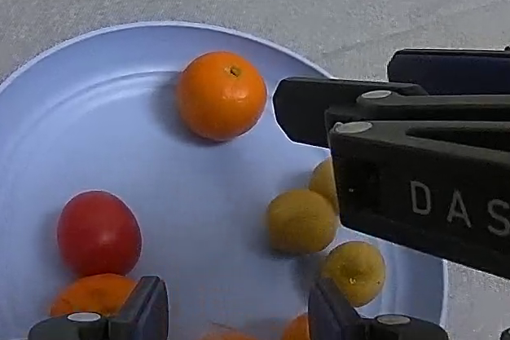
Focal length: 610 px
(1) Suppose the camera faces due south. Is the red tomato near (96, 227) on the west or east side of the yellow fruit near (300, 219)?
Solution: east
(2) Is the red tomato near (96, 227)'s center x pixel coordinate greater than the orange near (218, 90)'s?
Solution: no
(3) If this photo is mirrored horizontally, which side of the yellow fruit near (300, 219) will the orange near (218, 90) be on, right or left?
Solution: right
